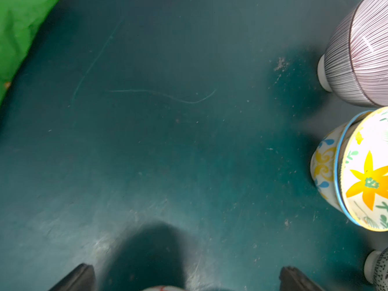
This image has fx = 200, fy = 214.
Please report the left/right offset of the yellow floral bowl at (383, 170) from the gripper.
23.5 centimeters right.

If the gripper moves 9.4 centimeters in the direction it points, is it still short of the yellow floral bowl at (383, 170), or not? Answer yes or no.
Yes.

